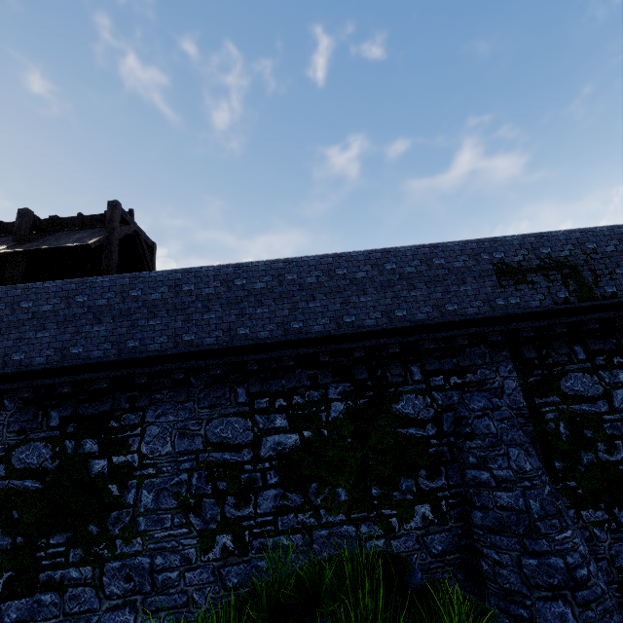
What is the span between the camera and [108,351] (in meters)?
8.45

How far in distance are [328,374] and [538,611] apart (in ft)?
20.8

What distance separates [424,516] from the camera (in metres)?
7.88

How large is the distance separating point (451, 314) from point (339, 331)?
330 centimetres

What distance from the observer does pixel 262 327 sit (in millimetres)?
8758

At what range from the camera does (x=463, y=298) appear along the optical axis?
9156 millimetres

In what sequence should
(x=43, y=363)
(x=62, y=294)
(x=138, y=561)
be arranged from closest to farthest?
(x=138, y=561) < (x=43, y=363) < (x=62, y=294)

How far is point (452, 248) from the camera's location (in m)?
9.65

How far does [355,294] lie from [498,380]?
4781 millimetres

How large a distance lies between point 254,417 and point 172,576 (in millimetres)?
3981

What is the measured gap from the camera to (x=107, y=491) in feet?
25.9

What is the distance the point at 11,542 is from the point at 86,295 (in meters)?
6.25

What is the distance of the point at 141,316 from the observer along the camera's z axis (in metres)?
8.77

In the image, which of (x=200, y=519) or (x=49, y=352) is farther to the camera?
(x=49, y=352)

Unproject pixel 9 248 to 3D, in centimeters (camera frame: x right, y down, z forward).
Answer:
(-943, -196, 972)

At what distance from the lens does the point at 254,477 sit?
26.4 ft

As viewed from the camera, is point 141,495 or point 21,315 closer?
point 141,495

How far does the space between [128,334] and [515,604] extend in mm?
10932

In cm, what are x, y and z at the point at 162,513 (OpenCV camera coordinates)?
(-373, 504, 777)

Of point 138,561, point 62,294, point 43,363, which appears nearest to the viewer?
point 138,561

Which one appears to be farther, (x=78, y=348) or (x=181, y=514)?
(x=78, y=348)

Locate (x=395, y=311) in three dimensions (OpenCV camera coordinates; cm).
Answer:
(243, 1, 898)

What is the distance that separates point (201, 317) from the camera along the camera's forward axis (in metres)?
8.80
